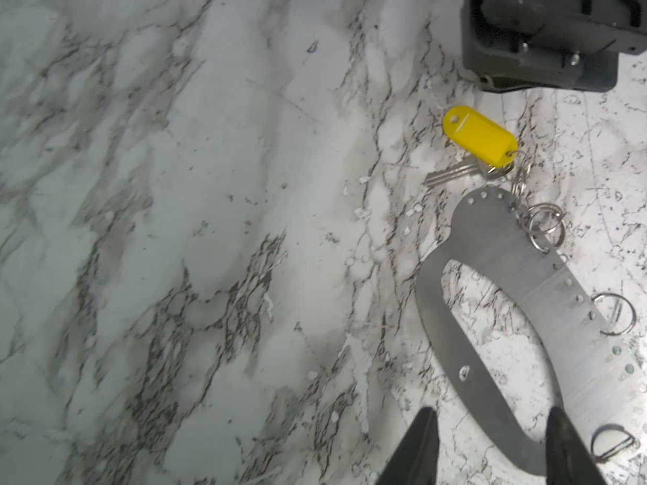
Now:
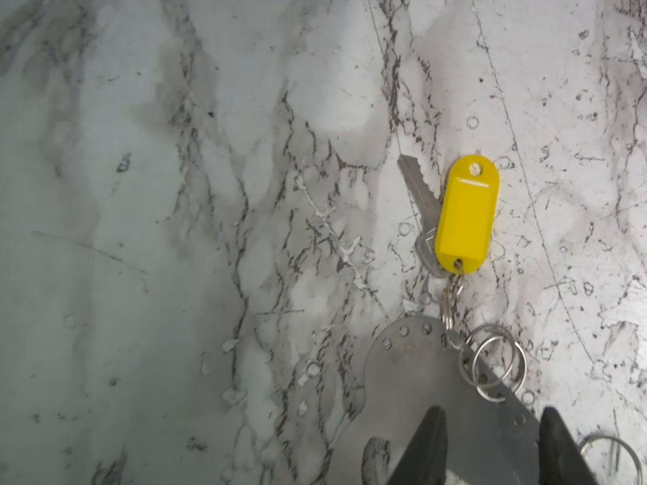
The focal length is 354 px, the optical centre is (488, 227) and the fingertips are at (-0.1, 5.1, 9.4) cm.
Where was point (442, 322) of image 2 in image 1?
[511, 195]
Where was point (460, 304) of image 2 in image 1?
[525, 186]
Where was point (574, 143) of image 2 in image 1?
[626, 96]
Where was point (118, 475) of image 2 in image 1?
[278, 246]
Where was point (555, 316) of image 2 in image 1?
[591, 209]
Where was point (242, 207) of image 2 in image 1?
[387, 92]
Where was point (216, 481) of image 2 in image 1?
[341, 264]
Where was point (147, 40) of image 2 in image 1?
out of view
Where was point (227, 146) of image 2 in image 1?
[383, 50]
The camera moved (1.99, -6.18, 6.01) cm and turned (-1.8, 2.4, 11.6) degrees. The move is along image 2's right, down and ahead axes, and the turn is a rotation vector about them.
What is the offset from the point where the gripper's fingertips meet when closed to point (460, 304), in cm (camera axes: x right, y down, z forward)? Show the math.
Same point in image 1: (525, 186)
Lens distortion: small
Without the rotation = (525, 186) rotated by (1.8, -2.4, -11.6) degrees = (500, 170)
Parallax in y = 170 - 304 = -134 px
Pixels from centre = 170 - 227 = -57 px
Depth = (focal length * move down - pixels from centre * move ahead) / parallax = (354 * (-6.18) - (-57) * 6.01) / (-134) = (-2187.72 - (-342.57)) / (-134) = -1845.15 / (-134) = 13.8 cm
Right of the camera ≈ -1.1 cm
Down from the camera ≈ 2.8 cm
Offset = (right, down, depth) - fingertips = (-1.1, 2.8, 13.8) - (-0.1, 5.1, 9.4) = (-1.0, -2.3, 4.4) cm
If I closed now, would that point be between the fingertips? no
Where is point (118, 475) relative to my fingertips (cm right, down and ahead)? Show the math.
Same point in image 1: (278, 246)
Lens distortion: small
Without the rotation = (278, 246) rotated by (1.8, -2.4, -11.6) degrees = (265, 280)
Parallax in y = 280 - 475 = -195 px
Pixels from centre = 280 - 227 = 53 px
Depth = (focal length * move down - pixels from centre * move ahead) / parallax = (354 * (-6.18) - 53 * 6.01) / (-195) = (-2187.72 - 318.53) / (-195) = -2506.25 / (-195) = 12.9 cm
Right of the camera ≈ -13.6 cm
Down from the camera ≈ 8.5 cm
Offset = (right, down, depth) - fingertips = (-13.6, 8.5, 12.9) - (-0.1, 5.1, 9.4) = (-13.5, 3.4, 3.5) cm
If I closed now, would that point be between the fingertips? no
